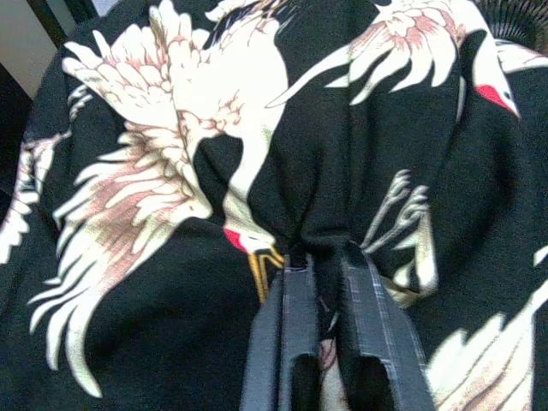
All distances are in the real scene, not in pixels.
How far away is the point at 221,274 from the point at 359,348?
0.05 meters

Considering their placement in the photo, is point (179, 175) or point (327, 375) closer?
point (327, 375)

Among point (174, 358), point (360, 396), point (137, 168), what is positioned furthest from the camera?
point (137, 168)

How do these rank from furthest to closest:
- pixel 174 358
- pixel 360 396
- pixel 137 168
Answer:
pixel 137 168 → pixel 174 358 → pixel 360 396

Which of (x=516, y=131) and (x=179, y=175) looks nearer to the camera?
(x=516, y=131)

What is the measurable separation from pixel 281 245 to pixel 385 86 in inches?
2.20

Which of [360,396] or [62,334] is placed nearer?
[360,396]

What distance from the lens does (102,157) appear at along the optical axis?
0.14 meters

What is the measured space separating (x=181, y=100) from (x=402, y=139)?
0.07 m

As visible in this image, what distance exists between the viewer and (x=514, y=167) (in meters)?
0.08

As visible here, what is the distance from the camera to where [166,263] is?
0.10m

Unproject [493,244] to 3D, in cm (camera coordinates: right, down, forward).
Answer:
(5.5, 1.0, 8.8)

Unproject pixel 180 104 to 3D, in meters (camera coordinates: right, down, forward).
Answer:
(-0.034, -0.035, 0.121)

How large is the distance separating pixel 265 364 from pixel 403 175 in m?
0.06

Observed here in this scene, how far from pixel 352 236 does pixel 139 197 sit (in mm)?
75

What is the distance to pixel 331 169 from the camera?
9.9 cm

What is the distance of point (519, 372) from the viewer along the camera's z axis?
8.1cm

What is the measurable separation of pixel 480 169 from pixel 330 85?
4.9 cm

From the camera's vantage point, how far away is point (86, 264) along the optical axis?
4.62 inches

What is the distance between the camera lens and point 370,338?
62mm

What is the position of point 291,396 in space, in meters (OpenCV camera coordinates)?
(0.002, 0.034, 0.062)

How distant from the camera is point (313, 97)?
104 millimetres

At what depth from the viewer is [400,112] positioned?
99 mm
